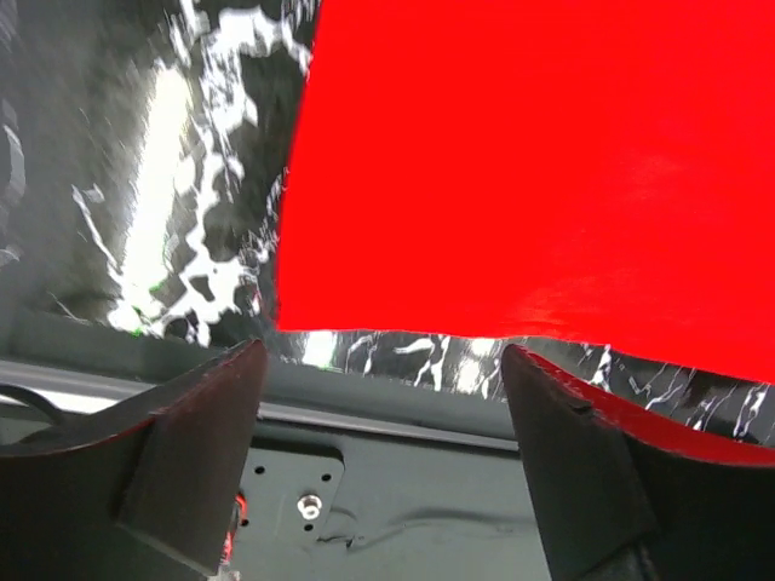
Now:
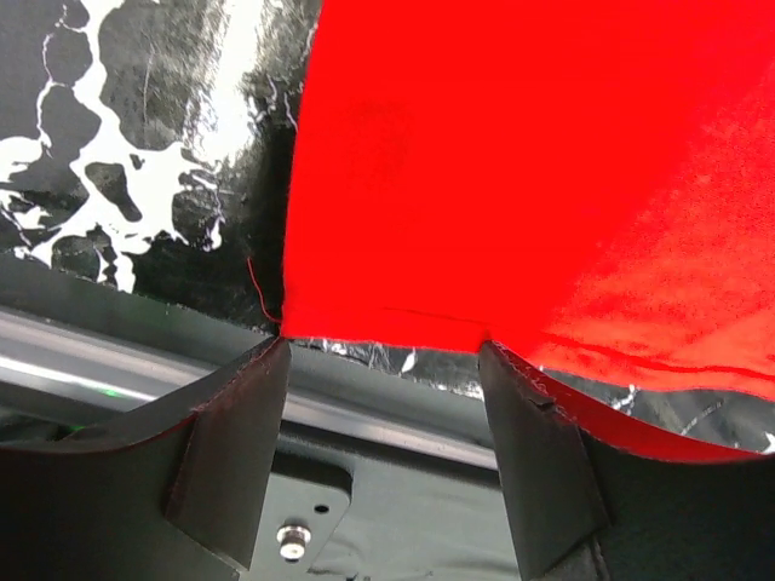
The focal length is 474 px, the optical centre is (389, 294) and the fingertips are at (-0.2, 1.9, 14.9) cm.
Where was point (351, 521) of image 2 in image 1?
[346, 488]
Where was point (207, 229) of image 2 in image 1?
[251, 300]
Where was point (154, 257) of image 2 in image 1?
[222, 325]
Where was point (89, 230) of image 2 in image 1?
[186, 311]
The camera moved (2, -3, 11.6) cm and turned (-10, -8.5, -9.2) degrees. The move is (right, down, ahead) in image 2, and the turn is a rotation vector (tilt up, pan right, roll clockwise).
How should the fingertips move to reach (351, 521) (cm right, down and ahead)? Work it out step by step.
In image 1: (346, 488)
Lens distortion: small
Corrected for the turn = (346, 488) rotated by (10, 8.5, 9.2) degrees = (394, 393)
Disparity in y = 393 - 521 = -128 px
Pixels from centre = 393 - 294 = 99 px
Depth = (focal length × move down - pixels from centre × move ahead) / disparity = (474 × (-3) - 99 × 11.6) / (-128) = (-1422 - 1148.4) / (-128) = -2570.4 / (-128) = 20.1 cm
Right of the camera = (x - centre x) × depth / focal length = (351 - 389) × 20.1 / 474 = -1.6 cm
Down from the camera = (y - centre y) × depth / focal length = (521 - 294) × 20.1 / 474 = 9.6 cm
Offset = (right, down, depth) - fingertips = (-1.6, 9.6, 20.1) - (-0.2, 1.9, 14.9) = (-1.4, 7.7, 5.2) cm
Between the fingers? no
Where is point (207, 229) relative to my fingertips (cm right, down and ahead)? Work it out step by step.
In image 1: (251, 300)
Lens distortion: small
Corrected for the turn = (251, 300) rotated by (10, 8.5, 9.2) degrees = (330, 202)
Disparity in x = 330 - 207 = 123 px
Pixels from centre = 330 - 389 = -59 px
Depth = (focal length × move right - pixels from centre × move ahead) / disparity = (474 × 2 - (-59) × 11.6) / 123 = (948 - (-684.4)) / 123 = 1632.4 / 123 = 13.3 cm
Right of the camera = (x - centre x) × depth / focal length = (207 - 389) × 13.3 / 474 = -5.1 cm
Down from the camera = (y - centre y) × depth / focal length = (229 - 294) × 13.3 / 474 = -1.8 cm
Offset = (right, down, depth) - fingertips = (-5.1, -1.8, 13.3) - (-0.2, 1.9, 14.9) = (-4.9, -3.7, -1.6) cm
Between the fingers? no
